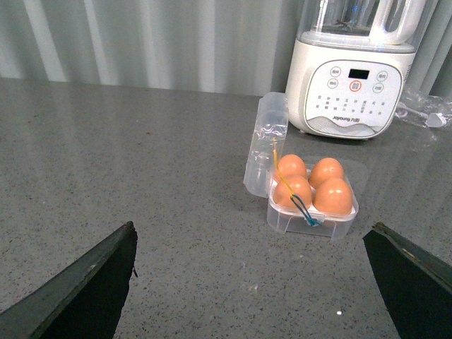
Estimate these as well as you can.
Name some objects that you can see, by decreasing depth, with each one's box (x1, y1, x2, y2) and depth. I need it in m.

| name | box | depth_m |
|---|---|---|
| clear plastic bag | [395, 85, 452, 131] | 0.671 |
| white blender | [286, 0, 426, 139] | 0.463 |
| orange egg | [309, 157, 344, 189] | 0.345 |
| orange egg | [274, 154, 307, 182] | 0.343 |
| clear plastic container | [267, 182, 359, 239] | 0.319 |
| orange egg | [273, 175, 312, 208] | 0.309 |
| orange egg | [313, 177, 353, 215] | 0.306 |
| clear plastic container | [244, 93, 289, 198] | 0.269 |

